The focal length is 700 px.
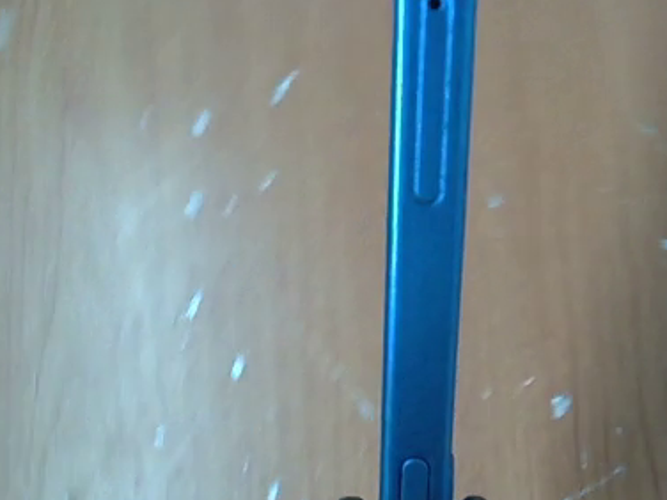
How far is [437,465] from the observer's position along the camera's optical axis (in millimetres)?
73

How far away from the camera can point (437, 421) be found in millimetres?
72

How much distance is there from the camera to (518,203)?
216 millimetres

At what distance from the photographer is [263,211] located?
23.6 centimetres

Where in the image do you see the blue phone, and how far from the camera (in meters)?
(421,222), 0.070 meters

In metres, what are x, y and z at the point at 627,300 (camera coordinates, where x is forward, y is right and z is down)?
(0.201, 0.089, 0.015)

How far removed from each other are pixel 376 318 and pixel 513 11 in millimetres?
112

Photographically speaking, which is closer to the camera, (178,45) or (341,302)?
(341,302)

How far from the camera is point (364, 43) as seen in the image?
9.51 inches

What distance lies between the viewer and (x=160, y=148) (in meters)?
0.251

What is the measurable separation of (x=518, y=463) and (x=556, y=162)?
0.094 m

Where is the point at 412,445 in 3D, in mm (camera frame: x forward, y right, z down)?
(73, 9, 21)

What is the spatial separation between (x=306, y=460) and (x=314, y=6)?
0.154 m

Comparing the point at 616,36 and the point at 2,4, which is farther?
the point at 2,4

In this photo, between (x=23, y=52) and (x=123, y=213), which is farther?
(x=23, y=52)

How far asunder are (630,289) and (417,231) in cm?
15.6

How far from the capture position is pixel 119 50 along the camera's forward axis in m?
0.264

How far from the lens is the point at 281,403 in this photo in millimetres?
220
